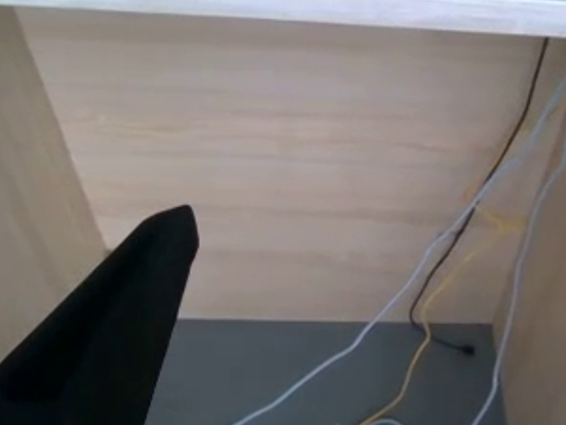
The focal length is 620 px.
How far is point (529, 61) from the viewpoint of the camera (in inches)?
31.86

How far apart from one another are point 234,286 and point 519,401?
556mm

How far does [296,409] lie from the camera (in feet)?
3.72

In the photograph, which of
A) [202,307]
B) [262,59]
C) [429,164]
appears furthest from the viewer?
[202,307]

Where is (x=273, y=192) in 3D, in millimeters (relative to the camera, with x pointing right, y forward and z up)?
(-11, 1028, 29)

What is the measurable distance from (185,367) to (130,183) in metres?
0.38

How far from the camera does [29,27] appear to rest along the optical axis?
2.862ft

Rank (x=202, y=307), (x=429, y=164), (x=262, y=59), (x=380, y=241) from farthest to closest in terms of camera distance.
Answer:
(x=202, y=307) → (x=380, y=241) → (x=429, y=164) → (x=262, y=59)

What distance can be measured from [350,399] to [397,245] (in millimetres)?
300

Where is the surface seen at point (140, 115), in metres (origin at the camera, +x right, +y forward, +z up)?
(-0.196, 0.951, 0.134)

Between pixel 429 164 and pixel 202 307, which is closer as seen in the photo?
pixel 429 164

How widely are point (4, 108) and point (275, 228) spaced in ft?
1.41

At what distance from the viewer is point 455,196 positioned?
99.2 centimetres

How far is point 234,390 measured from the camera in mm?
1172

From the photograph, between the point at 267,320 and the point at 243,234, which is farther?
the point at 267,320

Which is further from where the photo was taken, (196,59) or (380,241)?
(380,241)

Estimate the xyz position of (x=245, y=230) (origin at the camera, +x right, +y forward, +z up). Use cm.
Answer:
(-5.9, 109.4, -3.3)

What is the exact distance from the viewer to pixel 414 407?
3.647 feet

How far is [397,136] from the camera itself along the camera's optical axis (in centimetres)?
92.2

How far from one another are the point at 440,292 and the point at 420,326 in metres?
0.10

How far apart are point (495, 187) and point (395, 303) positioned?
34.0cm

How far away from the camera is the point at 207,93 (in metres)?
0.91

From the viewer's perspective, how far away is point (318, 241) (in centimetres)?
109.6
